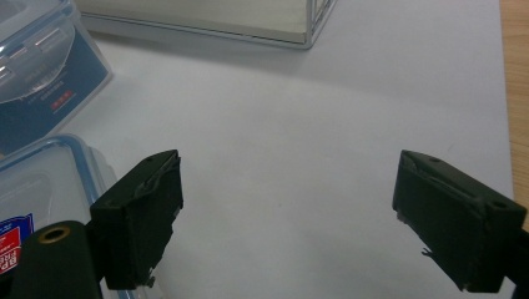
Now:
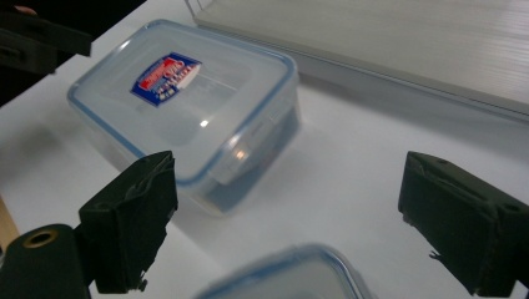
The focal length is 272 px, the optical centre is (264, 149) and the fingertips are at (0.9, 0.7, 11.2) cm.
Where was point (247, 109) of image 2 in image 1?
[7, 33]
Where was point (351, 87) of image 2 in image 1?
[161, 41]
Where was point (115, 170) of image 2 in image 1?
out of view
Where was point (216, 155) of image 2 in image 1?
out of view
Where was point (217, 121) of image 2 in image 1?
out of view
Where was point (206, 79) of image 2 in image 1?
out of view
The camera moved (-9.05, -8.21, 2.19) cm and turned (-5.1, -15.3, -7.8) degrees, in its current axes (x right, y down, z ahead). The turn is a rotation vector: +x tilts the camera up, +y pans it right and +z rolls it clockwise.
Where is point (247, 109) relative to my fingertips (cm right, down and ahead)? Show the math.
Match in image 1: (7, 33)
Lens distortion: small
Corrected for the turn = (7, 33) rotated by (5.1, 15.3, 7.8) degrees = (127, 1)
Disparity in x = 127 - 247 = -120 px
Pixels from centre = 127 - 264 = -137 px
Depth = (focal length * move right - pixels from centre * move ahead) / disparity = (272 * (-9.05) - (-137) * 2.19) / (-120) = (-2461.6 - (-300.03)) / (-120) = -2161.57 / (-120) = 18.0 cm
Right of the camera = (x - centre x) * depth / focal length = (247 - 264) * 18.0 / 272 = -1.1 cm
Down from the camera = (y - centre y) * depth / focal length = (109 - 149) * 18.0 / 272 = -2.6 cm
Offset = (right, down, depth) - fingertips = (-1.1, -2.6, 18.0) - (0.9, 0.7, 11.2) = (-2.0, -3.3, 6.8) cm
Would the fingertips close on that exact spot? no
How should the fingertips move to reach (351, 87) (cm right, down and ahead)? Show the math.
Match in image 1: (161, 41)
Lens distortion: small
Corrected for the turn = (161, 41) rotated by (5.1, 15.3, 7.8) degrees = (252, 11)
Disparity in x = 252 - 351 = -99 px
Pixels from centre = 252 - 264 = -12 px
Depth = (focal length * move right - pixels from centre * move ahead) / disparity = (272 * (-9.05) - (-12) * 2.19) / (-99) = (-2461.6 - (-26.28)) / (-99) = -2435.32 / (-99) = 24.6 cm
Right of the camera = (x - centre x) * depth / focal length = (351 - 264) * 24.6 / 272 = 7.9 cm
Down from the camera = (y - centre y) * depth / focal length = (87 - 149) * 24.6 / 272 = -5.6 cm
Offset = (right, down, depth) - fingertips = (7.9, -5.6, 24.6) - (0.9, 0.7, 11.2) = (7.0, -6.3, 13.4) cm
Would the fingertips close on that exact spot? no
